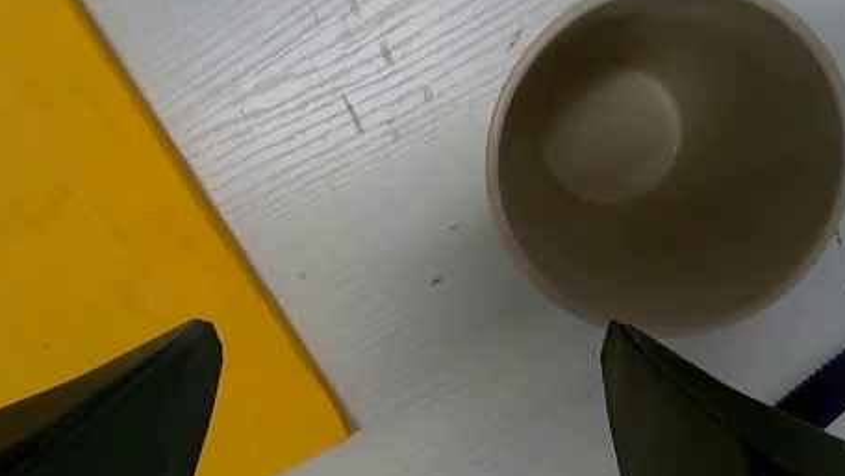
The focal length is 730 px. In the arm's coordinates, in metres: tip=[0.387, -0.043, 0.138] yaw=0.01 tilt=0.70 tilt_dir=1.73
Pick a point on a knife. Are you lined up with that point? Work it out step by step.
Knife: at (819, 399)
Going straight down, the gripper lands at: (464, 240)
Gap right in the image ≈ 0.133 m
Gap up in the image ≈ -0.057 m
Image right, in the arm's axes = (cos(yaw), sin(yaw)) = (cos(0.01), sin(0.01)) = (1.000, 0.010)
Image up, in the arm's axes = (-sin(yaw), cos(yaw)) = (-0.010, 1.000)
Move = gap right * image right + gap up * image up = 0.133 * (1.000, 0.010) + (-0.057) * (-0.010, 1.000) = (0.134, -0.056) m
New position = tip + move = (0.387, -0.043) + (0.134, -0.056) = (0.521, -0.099) m
Distance to move = sqrt(0.134^2 + (-0.056)^2) = 0.145 m
Lined up (within 0.02 m)? 0.145 >= 0.02, so no
